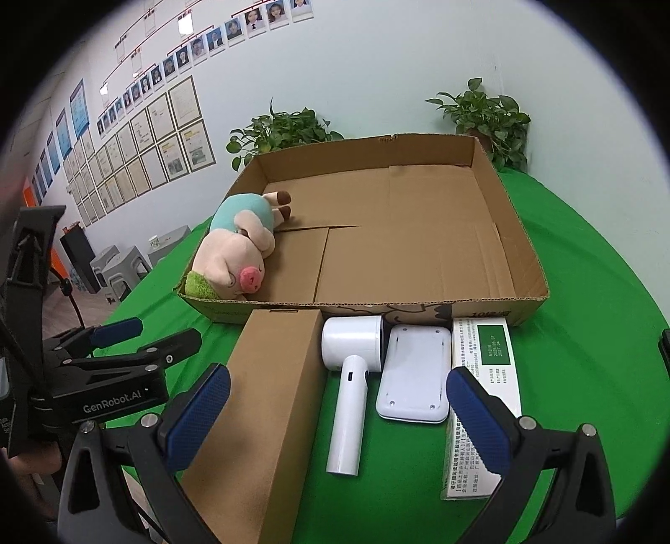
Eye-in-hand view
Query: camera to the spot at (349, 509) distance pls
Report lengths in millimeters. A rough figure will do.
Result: The spot at (349, 509) sits about 154 mm away.
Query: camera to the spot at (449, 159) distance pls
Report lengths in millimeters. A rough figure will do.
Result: 424 mm.
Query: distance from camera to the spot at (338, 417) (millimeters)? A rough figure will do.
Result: 196 mm, roughly.
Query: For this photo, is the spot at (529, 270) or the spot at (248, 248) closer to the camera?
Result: The spot at (529, 270) is nearer the lens.
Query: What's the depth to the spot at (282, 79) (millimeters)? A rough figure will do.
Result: That's 948 mm.
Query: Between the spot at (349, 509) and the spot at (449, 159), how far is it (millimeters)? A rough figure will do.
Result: It comes to 555 mm.
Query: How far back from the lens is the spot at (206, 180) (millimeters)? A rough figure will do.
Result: Estimated at 1405 mm.
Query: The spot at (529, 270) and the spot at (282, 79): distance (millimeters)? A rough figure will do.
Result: It comes to 1350 mm.
